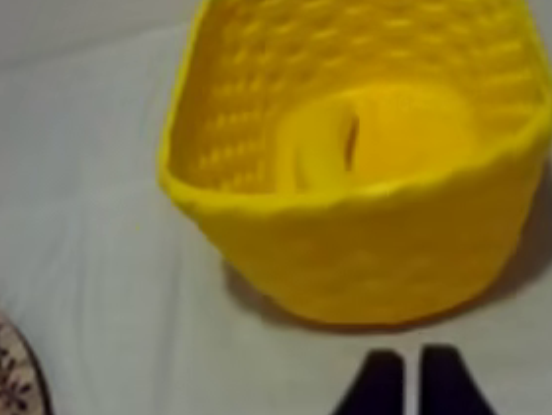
please estimate depth for the banana seen at (384, 134)
In centimeters, please. Number only.
Answer: 46.9
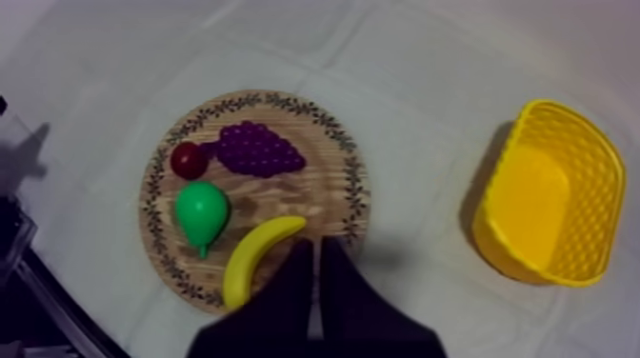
please estimate depth for the basket seen at (548, 205)
In centimeters, please. Number only.
Answer: 46.0
